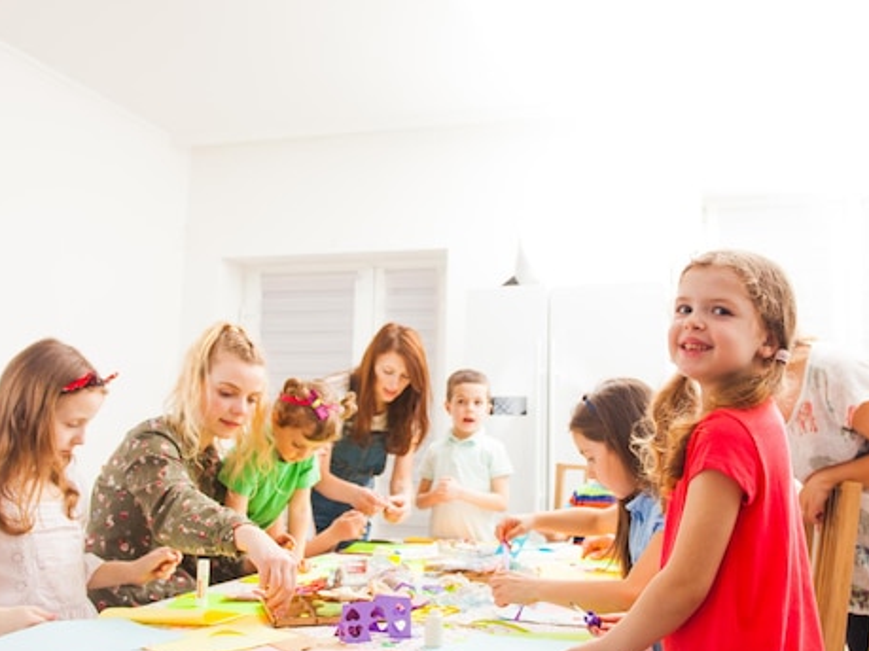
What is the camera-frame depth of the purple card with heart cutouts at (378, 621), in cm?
145.3
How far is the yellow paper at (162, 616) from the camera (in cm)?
153.1
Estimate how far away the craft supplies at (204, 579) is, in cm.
165.4
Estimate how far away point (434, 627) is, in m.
1.405
